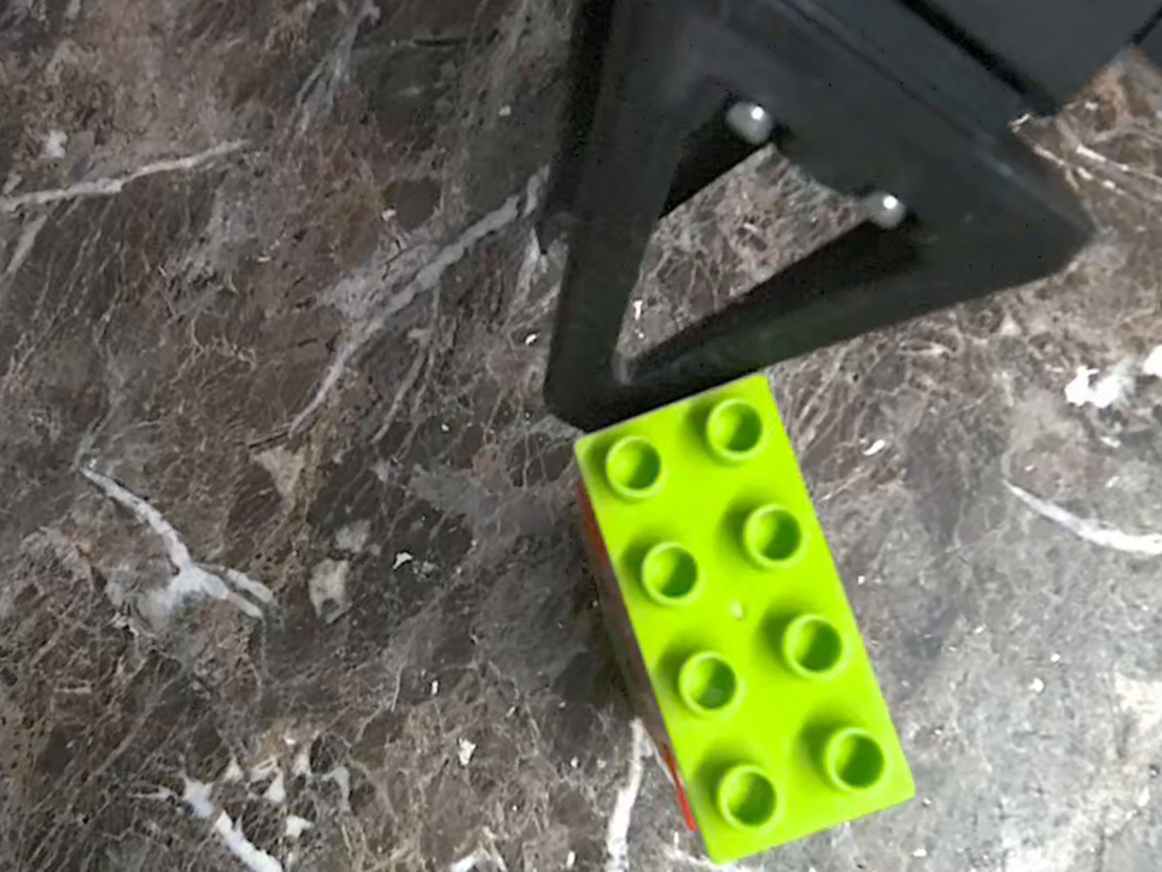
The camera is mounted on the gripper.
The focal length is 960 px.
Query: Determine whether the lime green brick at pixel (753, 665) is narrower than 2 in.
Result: yes
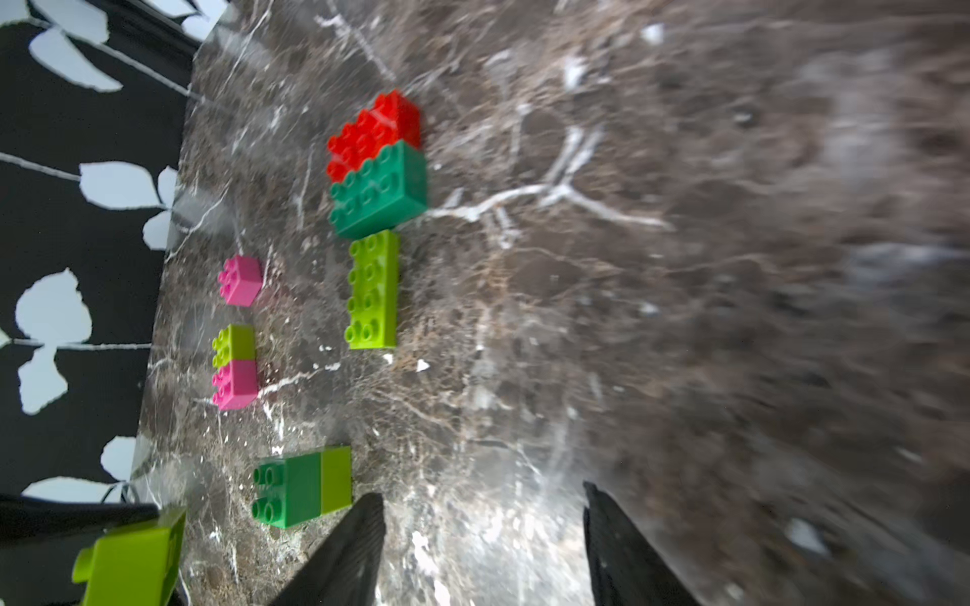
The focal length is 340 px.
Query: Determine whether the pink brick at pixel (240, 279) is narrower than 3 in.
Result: yes
